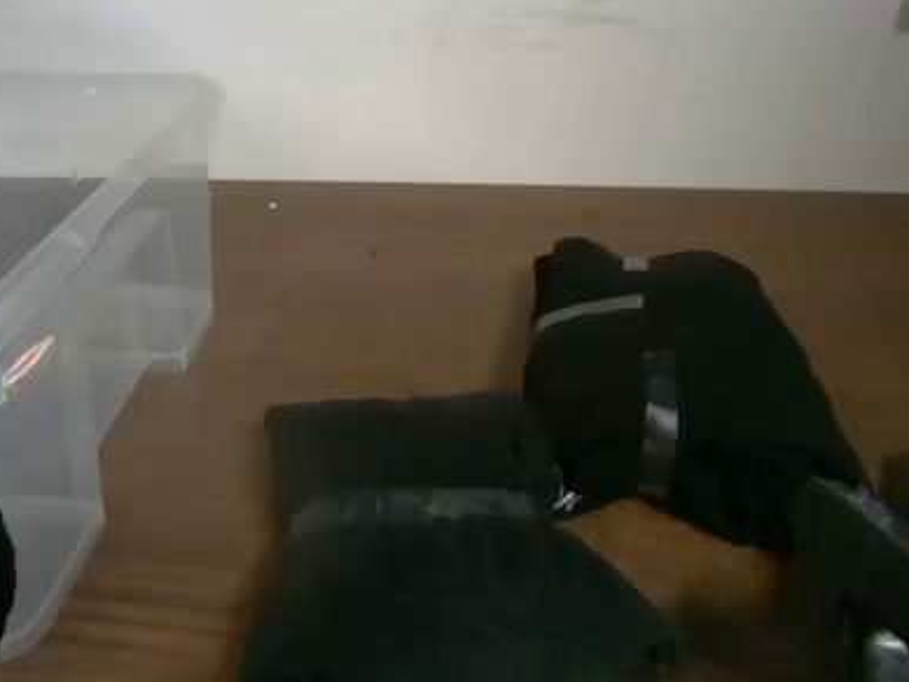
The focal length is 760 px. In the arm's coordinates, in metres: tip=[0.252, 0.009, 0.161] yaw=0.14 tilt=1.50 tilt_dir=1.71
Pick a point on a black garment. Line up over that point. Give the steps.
Black garment: at (447, 566)
Spot straight below the gripper: below the picture
Error right in the picture ~ 0.024 m
Error up in the picture ~ 0.106 m
Picture right, in the arm's axes = (cos(yaw), sin(yaw)) = (cos(0.14), sin(0.14)) = (0.990, 0.140)
Picture up, in the arm's axes = (-sin(yaw), cos(yaw)) = (-0.140, 0.990)
Move = error right * picture right + error up * picture up = 0.024 * (0.990, 0.140) + 0.106 * (-0.140, 0.990) = (0.009, 0.108) m
Goal = tip + move = (0.252, 0.009) + (0.009, 0.108) = (0.261, 0.117) m
Length of the move = sqrt(0.009**2 + 0.108**2) = 0.108 m
Lined up to begin with (within 0.02 m)? 0.108 >= 0.02, so no
